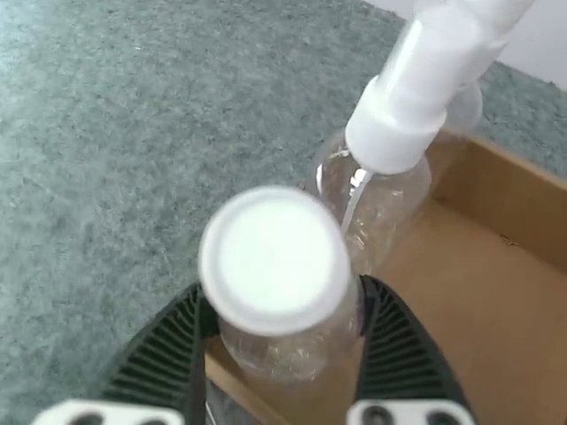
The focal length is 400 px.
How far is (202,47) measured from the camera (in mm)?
312

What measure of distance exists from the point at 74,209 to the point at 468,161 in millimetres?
232

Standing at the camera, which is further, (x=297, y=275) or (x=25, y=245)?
(x=25, y=245)

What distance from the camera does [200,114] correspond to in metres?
0.282

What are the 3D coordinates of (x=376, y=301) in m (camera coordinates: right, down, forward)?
(0.024, 0.025, 0.111)

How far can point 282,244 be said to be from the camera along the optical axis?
0.091m

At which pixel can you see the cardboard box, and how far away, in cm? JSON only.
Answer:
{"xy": [496, 274], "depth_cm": 24.0}

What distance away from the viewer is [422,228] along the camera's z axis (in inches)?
9.87

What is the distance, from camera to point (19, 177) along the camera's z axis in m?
0.249

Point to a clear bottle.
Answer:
(275, 260)

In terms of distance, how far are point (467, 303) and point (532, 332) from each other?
38mm

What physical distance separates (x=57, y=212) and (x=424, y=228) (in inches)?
8.87

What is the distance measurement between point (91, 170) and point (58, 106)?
0.194ft

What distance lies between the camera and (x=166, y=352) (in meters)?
0.092

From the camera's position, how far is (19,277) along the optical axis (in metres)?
0.223

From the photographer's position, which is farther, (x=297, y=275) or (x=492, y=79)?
(x=492, y=79)

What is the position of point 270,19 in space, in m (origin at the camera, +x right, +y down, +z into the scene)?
(-0.017, -0.158, 0.326)

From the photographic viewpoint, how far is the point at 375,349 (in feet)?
0.307
